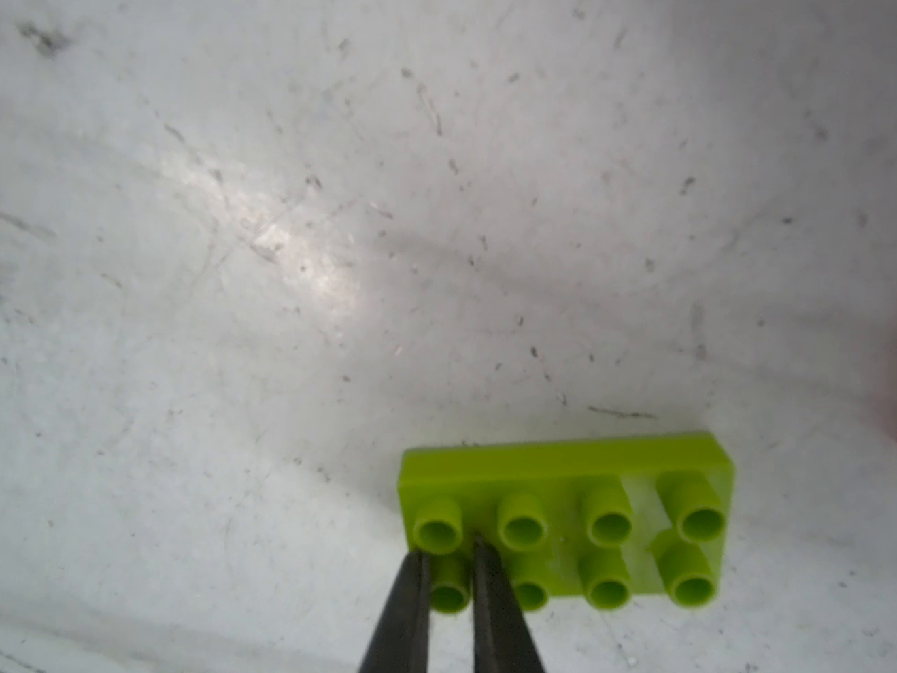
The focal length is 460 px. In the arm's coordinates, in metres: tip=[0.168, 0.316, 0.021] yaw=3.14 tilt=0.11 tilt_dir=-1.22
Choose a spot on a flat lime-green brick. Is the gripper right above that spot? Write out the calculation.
Flat lime-green brick: pixel (594, 506)
Going straight down, the gripper lands at: (460, 575)
Offset right in the image ~ 0.025 m
Offset up in the image ~ 0.019 m
Image right, in the arm's axes = (cos(yaw), sin(yaw)) = (cos(3.14), sin(3.14)) = (-1.000, 0.002)
Image up, in the arm's axes = (-sin(yaw), cos(yaw)) = (-0.002, -1.000)
Move = offset right * image right + offset up * image up = 0.025 * (-1.000, 0.002) + 0.019 * (-0.002, -1.000) = (-0.025, -0.019) m
Goal = tip + move = (0.168, 0.316) + (-0.025, -0.019) = (0.143, 0.297) m
Length of the move = sqrt((-0.025)**2 + (-0.019)**2) = 0.031 m
Lined up (within 0.02 m)? 0.031 >= 0.02, so no
